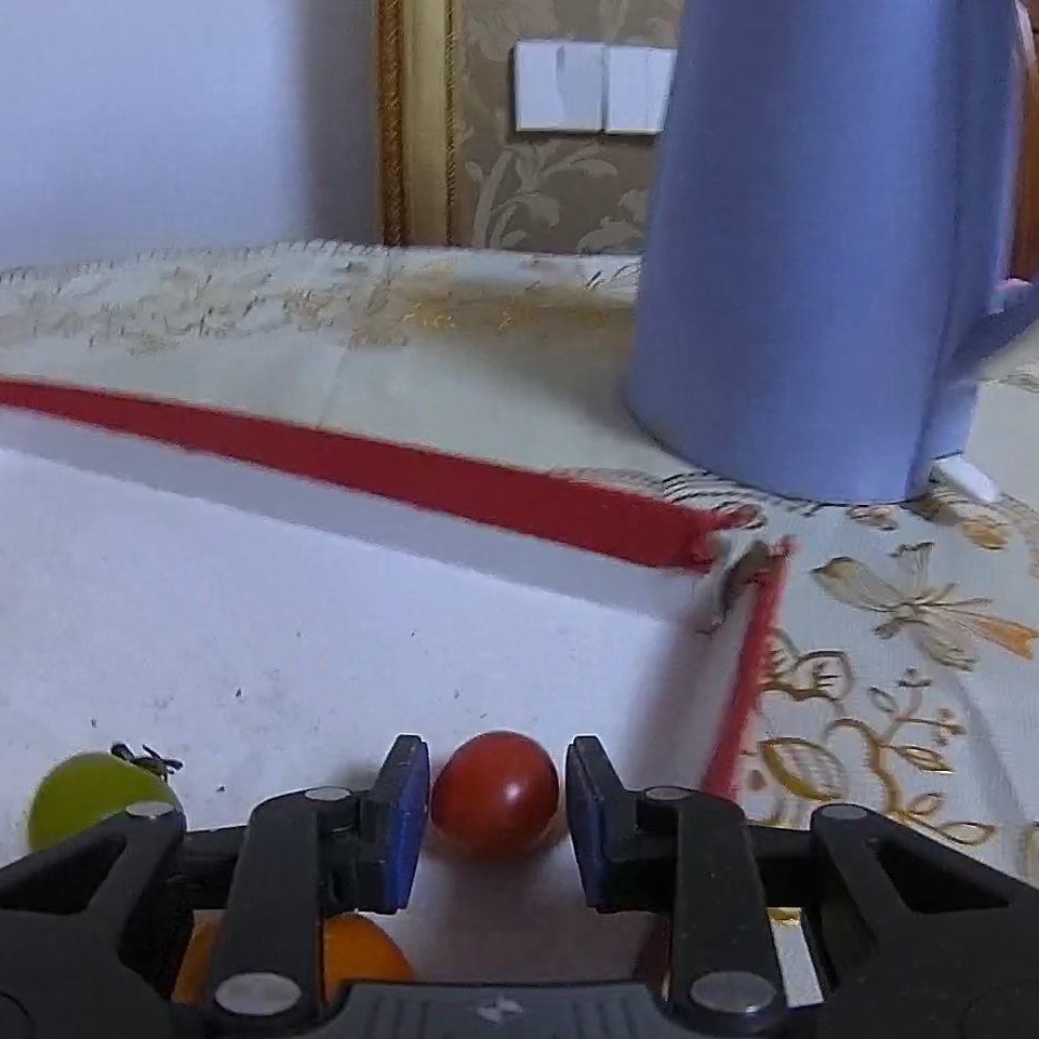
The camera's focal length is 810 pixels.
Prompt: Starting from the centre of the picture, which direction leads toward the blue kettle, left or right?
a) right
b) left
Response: a

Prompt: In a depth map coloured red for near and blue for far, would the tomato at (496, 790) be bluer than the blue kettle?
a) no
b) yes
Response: a

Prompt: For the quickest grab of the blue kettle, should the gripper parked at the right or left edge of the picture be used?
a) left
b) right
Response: b

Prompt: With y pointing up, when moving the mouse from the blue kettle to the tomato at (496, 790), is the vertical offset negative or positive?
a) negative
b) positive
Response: a

